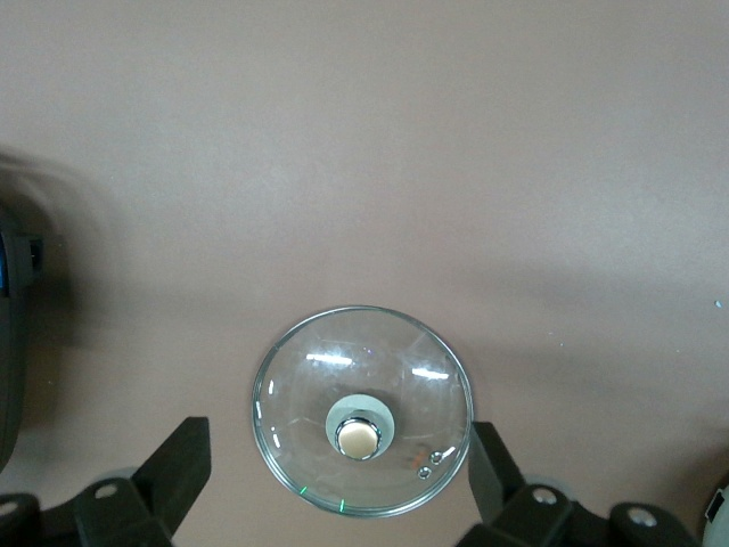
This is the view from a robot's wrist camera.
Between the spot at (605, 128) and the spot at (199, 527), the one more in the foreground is the spot at (605, 128).
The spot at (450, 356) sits 0.467 m from the camera.
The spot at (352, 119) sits 0.448 m from the camera.
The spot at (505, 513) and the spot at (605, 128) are 0.440 m apart.
